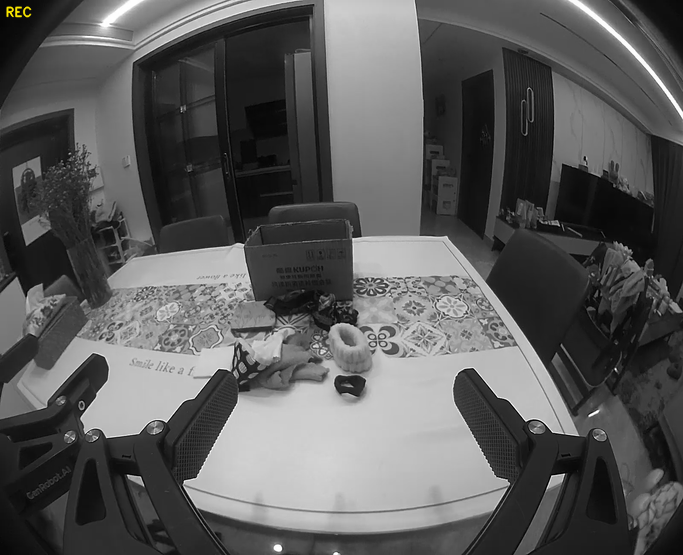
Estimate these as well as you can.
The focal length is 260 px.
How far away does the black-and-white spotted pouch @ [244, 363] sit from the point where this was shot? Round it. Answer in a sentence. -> The distance from the camera to the black-and-white spotted pouch @ [244, 363] comes out to 0.37 m.
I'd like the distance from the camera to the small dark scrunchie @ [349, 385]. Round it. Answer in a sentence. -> The depth at the small dark scrunchie @ [349, 385] is 0.40 m.
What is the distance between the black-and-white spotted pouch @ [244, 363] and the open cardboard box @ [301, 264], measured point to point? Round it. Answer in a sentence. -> A string stretched from the black-and-white spotted pouch @ [244, 363] to the open cardboard box @ [301, 264] would measure 0.25 m.
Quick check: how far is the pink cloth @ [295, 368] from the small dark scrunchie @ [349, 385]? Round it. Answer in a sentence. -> A straight line from the pink cloth @ [295, 368] to the small dark scrunchie @ [349, 385] would be 0.09 m long.
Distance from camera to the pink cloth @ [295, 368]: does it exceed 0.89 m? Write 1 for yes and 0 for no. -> 0
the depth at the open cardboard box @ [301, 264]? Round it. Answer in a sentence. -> In camera coordinates, the open cardboard box @ [301, 264] has a depth of 0.54 m.
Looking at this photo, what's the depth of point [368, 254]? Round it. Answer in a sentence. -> By my estimate, point [368, 254] is 0.81 m from the camera.
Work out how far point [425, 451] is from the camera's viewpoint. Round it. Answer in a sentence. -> In camera coordinates, point [425, 451] has a depth of 0.30 m.
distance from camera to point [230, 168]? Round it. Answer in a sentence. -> The photo places point [230, 168] at a depth of 1.60 m.
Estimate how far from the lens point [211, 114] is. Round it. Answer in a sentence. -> The depth of point [211, 114] is 1.37 m.
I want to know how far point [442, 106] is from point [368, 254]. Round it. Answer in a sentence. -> Between point [442, 106] and point [368, 254], the distance is 3.92 m.
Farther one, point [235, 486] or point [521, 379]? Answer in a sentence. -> Given point [235, 486] and point [521, 379], the farther one from the lens is point [521, 379].
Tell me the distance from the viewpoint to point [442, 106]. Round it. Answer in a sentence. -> Point [442, 106] lies at roughly 3.14 m from the camera.
